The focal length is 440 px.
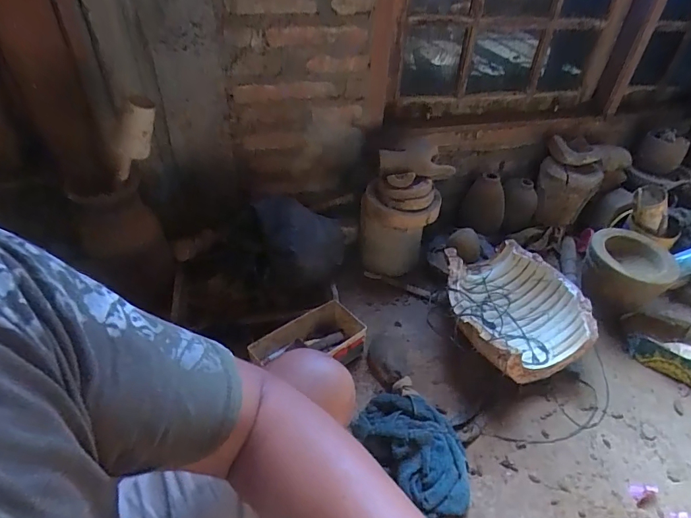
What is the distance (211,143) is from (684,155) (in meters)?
1.37

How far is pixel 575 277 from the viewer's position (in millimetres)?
1234

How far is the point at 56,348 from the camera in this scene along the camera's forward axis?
9.25 inches

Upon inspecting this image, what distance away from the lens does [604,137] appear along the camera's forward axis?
1422mm

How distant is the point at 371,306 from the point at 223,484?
2.338 feet

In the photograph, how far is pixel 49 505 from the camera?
0.694 feet

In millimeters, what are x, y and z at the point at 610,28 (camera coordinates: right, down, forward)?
(752, -656, 1176)

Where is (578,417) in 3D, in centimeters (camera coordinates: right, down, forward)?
(50.8, 34.5, 90.8)

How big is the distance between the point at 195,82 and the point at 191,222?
0.31 m

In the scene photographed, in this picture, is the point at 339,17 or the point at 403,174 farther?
the point at 403,174

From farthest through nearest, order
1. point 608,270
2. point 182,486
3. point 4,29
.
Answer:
point 608,270 > point 4,29 > point 182,486

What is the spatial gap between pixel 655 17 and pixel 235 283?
4.401 ft

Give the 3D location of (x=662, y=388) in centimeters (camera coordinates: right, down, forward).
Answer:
(74.2, 30.2, 95.8)

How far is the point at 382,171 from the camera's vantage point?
105.9cm

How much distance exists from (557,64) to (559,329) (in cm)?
112.6

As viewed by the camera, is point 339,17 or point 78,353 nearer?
point 78,353

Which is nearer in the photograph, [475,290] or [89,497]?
[89,497]

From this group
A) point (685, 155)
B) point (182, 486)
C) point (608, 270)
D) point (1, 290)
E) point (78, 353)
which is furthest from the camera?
point (685, 155)

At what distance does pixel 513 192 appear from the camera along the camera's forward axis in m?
1.29

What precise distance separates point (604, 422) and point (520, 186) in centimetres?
68.0

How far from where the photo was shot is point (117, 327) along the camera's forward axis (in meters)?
0.28

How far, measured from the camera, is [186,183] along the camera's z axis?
1046mm

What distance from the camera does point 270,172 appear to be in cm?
108.4
